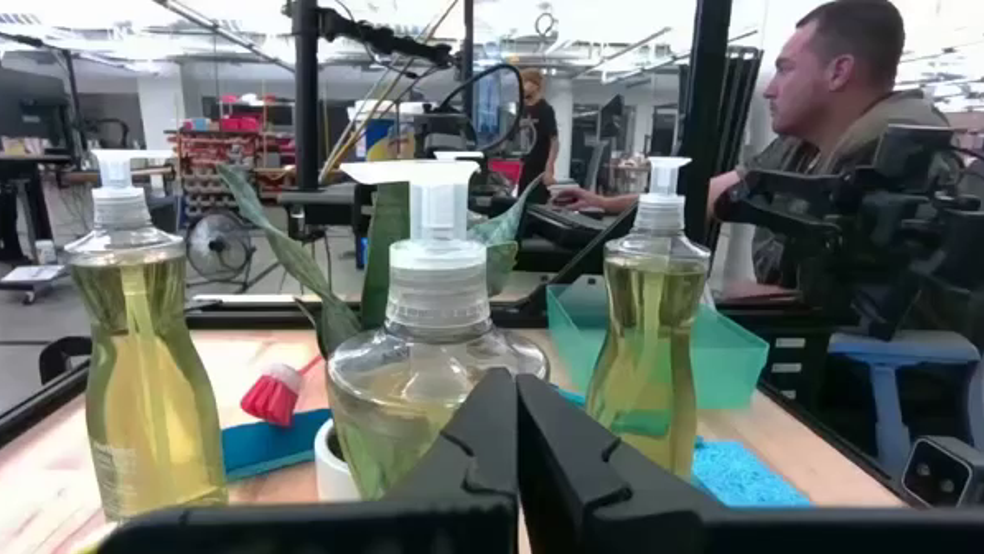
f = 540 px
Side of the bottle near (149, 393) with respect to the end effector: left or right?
left
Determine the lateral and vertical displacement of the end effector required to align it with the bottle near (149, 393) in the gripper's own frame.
left: 20.3 cm, down: 10.4 cm
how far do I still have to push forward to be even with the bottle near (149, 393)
18.2 cm
